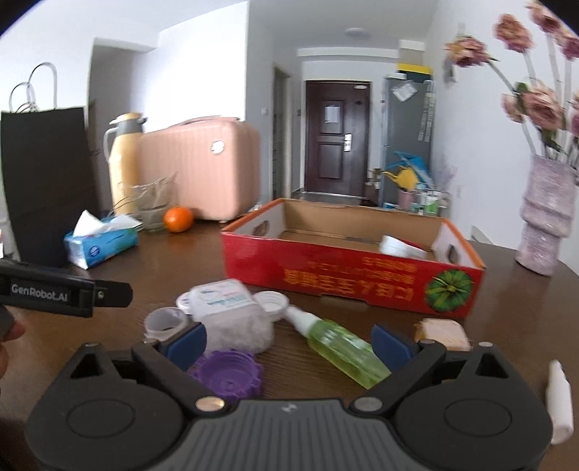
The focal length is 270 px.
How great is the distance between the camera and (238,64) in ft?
7.485

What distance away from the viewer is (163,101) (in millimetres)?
2671

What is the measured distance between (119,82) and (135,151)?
3766mm

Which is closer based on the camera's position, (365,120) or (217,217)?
(217,217)

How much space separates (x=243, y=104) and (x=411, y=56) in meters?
2.353

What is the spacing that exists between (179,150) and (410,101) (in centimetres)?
280.6

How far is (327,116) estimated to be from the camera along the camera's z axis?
4233 mm

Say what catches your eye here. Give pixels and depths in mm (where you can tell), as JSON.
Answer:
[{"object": "clear tape ring", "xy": [164, 320]}, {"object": "purple lid", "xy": [228, 377], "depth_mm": 194}, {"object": "beige block", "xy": [443, 334], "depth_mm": 213}, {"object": "white jar", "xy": [228, 312], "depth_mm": 228}, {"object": "white tube", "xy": [558, 402]}, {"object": "red cardboard box", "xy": [347, 278], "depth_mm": 308}]

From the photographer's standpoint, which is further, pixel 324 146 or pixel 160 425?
pixel 324 146

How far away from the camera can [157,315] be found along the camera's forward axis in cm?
25.1

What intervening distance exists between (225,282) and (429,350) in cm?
23.0

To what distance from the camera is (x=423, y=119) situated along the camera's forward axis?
238.5 cm

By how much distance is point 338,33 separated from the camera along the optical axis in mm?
2836

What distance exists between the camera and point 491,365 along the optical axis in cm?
6.7

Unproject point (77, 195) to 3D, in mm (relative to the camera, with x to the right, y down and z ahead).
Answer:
(-456, -141, 429)

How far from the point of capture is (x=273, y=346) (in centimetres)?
25.3

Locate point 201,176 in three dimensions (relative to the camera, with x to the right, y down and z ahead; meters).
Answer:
(-0.200, -0.191, 0.559)

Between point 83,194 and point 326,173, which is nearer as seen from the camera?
point 83,194
